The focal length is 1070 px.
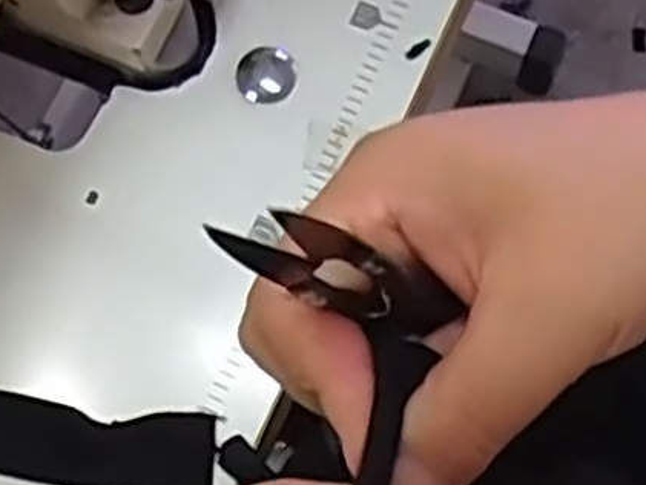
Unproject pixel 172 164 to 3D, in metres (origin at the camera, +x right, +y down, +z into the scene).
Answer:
(-0.059, -0.030, 0.424)

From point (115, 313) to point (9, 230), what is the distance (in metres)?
0.055

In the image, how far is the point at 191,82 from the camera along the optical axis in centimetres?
43.4

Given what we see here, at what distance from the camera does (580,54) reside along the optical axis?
129.9 centimetres

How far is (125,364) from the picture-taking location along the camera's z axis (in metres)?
0.399

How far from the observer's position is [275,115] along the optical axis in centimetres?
43.0

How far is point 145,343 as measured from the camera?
402 millimetres

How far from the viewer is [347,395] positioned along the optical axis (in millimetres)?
224

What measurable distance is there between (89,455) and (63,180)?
109 millimetres

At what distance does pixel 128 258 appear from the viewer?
0.414 meters

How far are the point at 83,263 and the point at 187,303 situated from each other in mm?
45

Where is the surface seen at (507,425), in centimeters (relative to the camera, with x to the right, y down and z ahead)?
(3.8, 3.8, 21.8)

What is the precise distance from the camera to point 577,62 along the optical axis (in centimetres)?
128.5

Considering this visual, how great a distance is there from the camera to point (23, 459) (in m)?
0.387

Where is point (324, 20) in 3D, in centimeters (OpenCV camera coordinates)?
(0.1, -8.9, 44.2)
